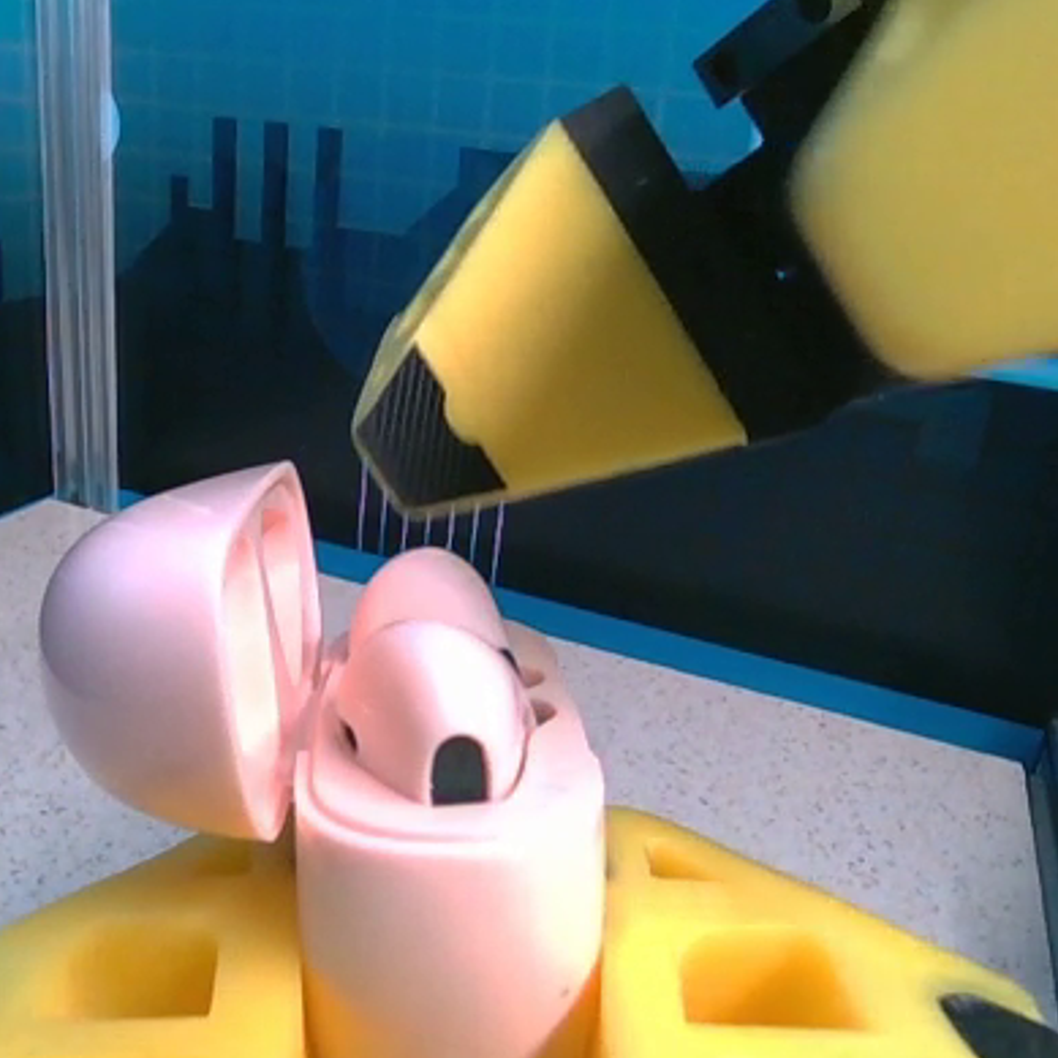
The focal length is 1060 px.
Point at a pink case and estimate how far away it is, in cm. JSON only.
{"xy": [199, 694], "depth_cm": 6.2}
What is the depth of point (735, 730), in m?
0.599
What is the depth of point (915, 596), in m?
0.655
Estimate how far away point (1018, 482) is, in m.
0.613
